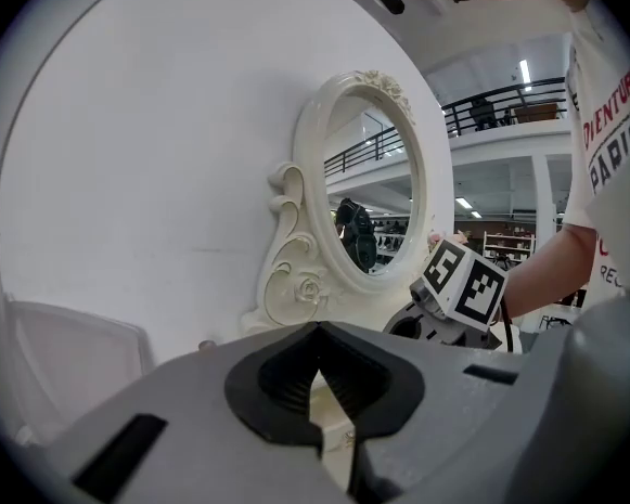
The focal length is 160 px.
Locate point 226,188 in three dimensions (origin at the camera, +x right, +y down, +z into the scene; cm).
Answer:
(-16.2, -11.5, 26.3)

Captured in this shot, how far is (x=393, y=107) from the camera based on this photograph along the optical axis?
16.39 inches

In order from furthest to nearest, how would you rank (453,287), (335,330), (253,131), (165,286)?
(253,131), (165,286), (453,287), (335,330)

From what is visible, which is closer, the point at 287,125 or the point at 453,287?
the point at 453,287

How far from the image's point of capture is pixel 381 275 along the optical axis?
1.530ft

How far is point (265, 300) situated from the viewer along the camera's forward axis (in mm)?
282

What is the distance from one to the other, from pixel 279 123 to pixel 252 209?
199 mm

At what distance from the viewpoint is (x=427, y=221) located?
0.548 metres

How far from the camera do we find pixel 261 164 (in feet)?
0.936

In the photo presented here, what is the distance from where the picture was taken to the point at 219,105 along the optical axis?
0.222 m

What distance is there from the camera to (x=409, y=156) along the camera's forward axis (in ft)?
1.735

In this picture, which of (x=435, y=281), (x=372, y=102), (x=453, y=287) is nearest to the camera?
(x=453, y=287)

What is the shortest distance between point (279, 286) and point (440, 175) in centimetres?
89.2

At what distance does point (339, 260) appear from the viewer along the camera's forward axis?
34.6 cm

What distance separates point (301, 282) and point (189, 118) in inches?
14.94

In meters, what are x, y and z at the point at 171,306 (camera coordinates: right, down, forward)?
(-0.261, 0.103, 0.238)

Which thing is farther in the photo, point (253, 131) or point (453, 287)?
point (253, 131)

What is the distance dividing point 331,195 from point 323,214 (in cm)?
6.3

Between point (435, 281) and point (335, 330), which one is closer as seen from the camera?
point (335, 330)

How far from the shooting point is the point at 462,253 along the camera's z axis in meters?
0.129

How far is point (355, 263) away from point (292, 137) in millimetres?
328

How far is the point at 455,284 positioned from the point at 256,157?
36.0 centimetres

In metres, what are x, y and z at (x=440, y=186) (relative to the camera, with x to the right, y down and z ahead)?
(0.609, -0.307, 0.641)
